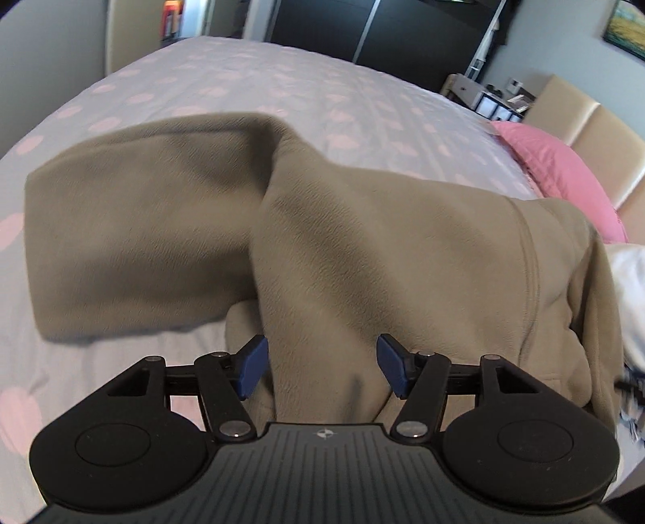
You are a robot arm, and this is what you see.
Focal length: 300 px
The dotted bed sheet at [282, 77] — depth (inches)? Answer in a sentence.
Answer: The range from the camera to the dotted bed sheet at [282, 77] is 30.8in.
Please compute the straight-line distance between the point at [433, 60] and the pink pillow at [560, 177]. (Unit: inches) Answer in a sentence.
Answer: Going straight from the point at [433, 60] to the pink pillow at [560, 177] covers 67.3in.
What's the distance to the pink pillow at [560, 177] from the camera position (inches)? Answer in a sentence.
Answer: The pink pillow at [560, 177] lies at roughly 32.3in from the camera.
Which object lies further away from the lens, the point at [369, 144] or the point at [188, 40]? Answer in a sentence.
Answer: Out of the point at [369, 144] and the point at [188, 40], the one further from the camera is the point at [188, 40].
